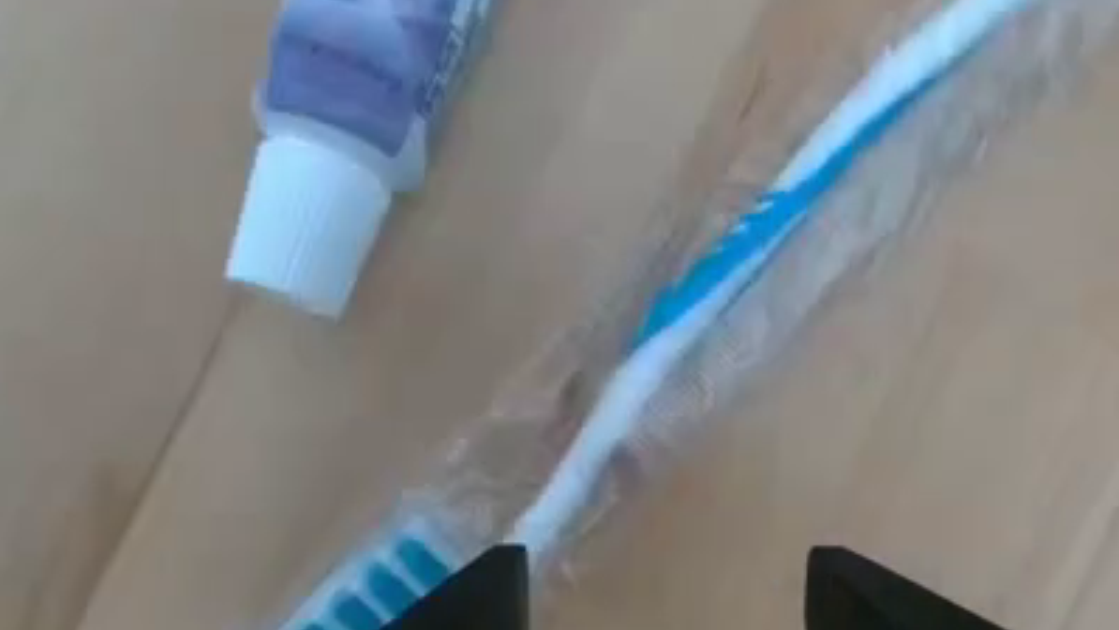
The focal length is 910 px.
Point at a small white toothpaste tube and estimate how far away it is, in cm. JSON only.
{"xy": [358, 91], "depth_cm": 11.1}
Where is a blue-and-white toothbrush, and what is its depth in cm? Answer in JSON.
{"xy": [752, 232], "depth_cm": 13.7}
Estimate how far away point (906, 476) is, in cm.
14.9
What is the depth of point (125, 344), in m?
0.127
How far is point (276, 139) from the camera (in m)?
0.111
